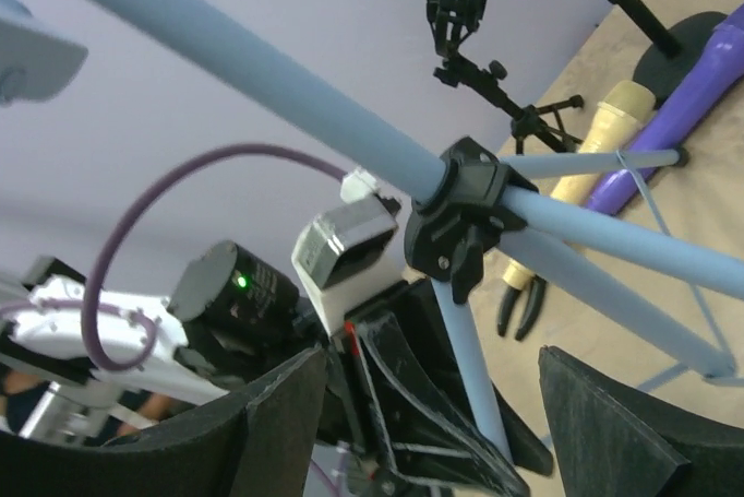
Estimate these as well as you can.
Prompt: Left or right: which lateral move takes the gripper away from the tan microphone at x=625, y=108?
Response: left

Prompt: On the image's horizontal axis, does the tan microphone at x=625, y=108 fall left or right of the black tripod hub at x=452, y=24?
Response: right

Prompt: In the image, does the black tripod hub at x=452, y=24 appear up or down from the tan microphone at x=625, y=108?
Response: up

